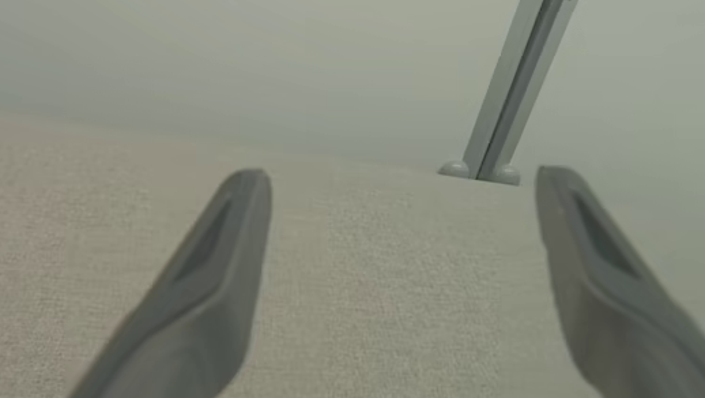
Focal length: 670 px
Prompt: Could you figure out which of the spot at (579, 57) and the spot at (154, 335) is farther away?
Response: My answer is the spot at (579, 57).

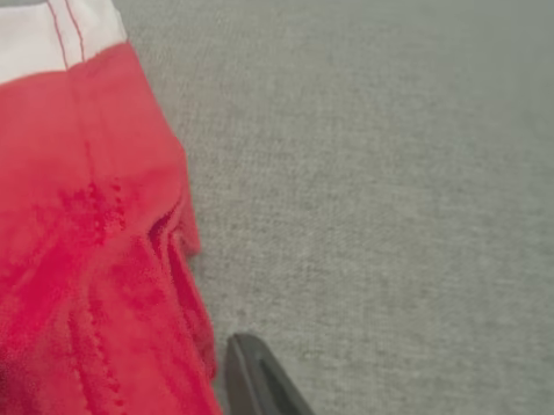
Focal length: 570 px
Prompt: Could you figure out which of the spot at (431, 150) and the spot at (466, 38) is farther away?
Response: My answer is the spot at (466, 38).

